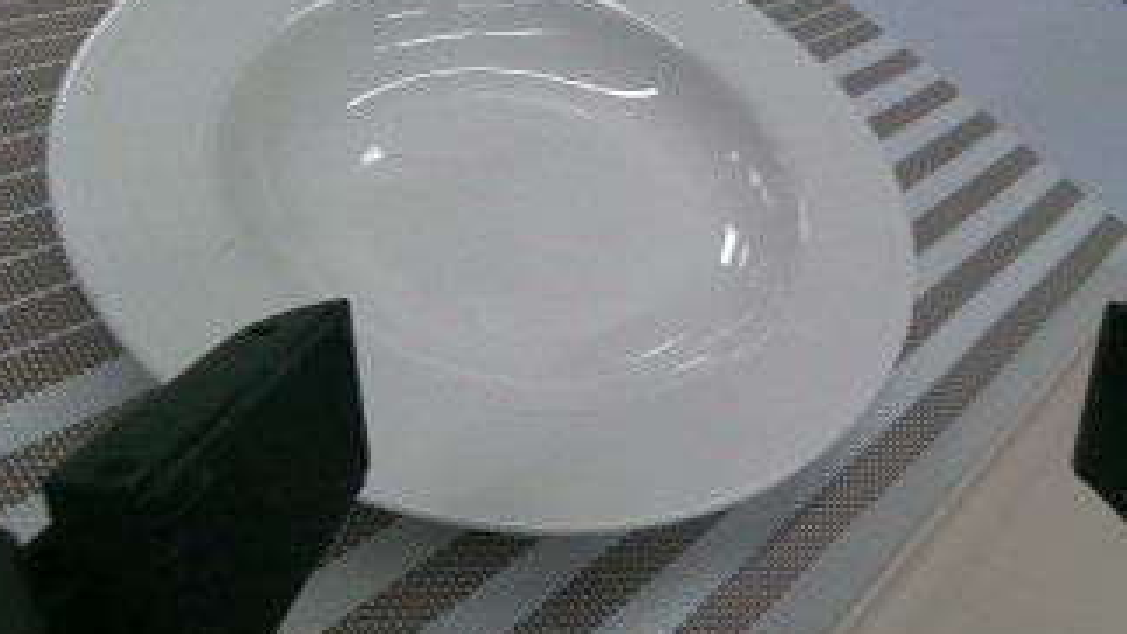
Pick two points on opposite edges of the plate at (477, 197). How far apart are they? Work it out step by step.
Physical size ≈ 20.0 cm
Opposite edges: (50, 127), (910, 308)
Apparent size = √((910 - 50)² + (308 - 127)²) = 879 px
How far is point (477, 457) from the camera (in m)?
0.148
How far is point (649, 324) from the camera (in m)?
0.208
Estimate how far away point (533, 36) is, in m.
0.250
